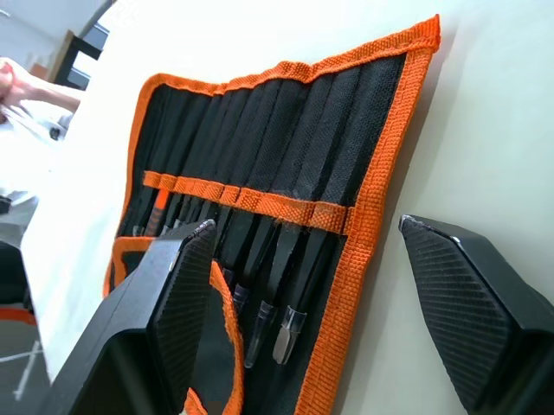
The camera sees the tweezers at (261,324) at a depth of 120 millimetres.
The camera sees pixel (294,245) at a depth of 118 millimetres.
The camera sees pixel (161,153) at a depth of 215 millimetres.
